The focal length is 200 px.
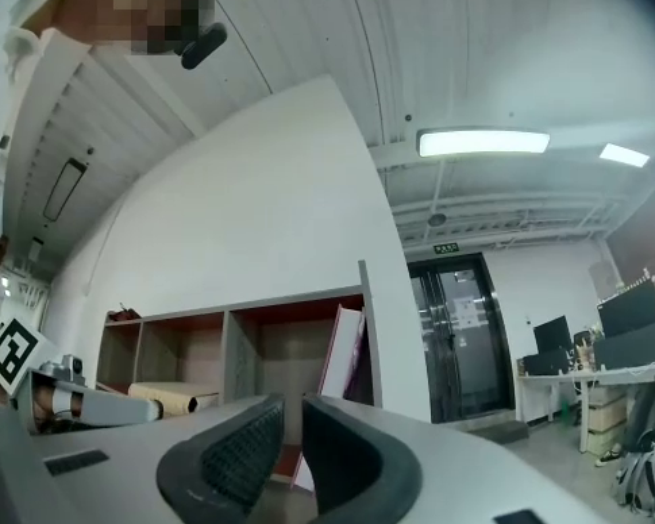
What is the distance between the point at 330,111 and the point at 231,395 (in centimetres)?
112.2

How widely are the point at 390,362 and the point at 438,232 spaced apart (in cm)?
309.7

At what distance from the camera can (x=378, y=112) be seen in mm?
1495

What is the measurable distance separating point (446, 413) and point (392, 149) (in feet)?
10.501

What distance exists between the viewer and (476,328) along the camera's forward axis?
261.2 centimetres

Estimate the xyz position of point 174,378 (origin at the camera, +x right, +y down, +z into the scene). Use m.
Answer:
(-0.438, 0.333, 0.426)

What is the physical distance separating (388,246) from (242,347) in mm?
387

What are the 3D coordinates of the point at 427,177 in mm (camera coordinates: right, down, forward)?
(1026, -871, 2005)

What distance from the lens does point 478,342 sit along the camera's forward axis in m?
2.516

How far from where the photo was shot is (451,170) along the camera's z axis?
1943 millimetres

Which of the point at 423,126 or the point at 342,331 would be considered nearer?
the point at 342,331

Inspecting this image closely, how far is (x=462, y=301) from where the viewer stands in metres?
2.842

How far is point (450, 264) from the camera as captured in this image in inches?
124.09

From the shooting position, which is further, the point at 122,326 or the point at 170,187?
the point at 170,187

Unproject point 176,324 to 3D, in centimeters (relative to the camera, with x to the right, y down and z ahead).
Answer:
(-39.0, 15.5, 42.1)

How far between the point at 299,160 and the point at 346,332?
2.246 feet

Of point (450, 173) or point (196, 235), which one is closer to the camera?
point (196, 235)

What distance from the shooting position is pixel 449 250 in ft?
8.366

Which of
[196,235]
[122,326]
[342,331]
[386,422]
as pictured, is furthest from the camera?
[196,235]

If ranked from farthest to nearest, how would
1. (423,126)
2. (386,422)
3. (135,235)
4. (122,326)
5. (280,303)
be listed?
(423,126) > (135,235) > (122,326) > (280,303) > (386,422)

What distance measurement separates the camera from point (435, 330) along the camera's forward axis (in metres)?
2.749

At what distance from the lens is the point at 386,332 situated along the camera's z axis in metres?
0.385

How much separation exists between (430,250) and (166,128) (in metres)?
3.335
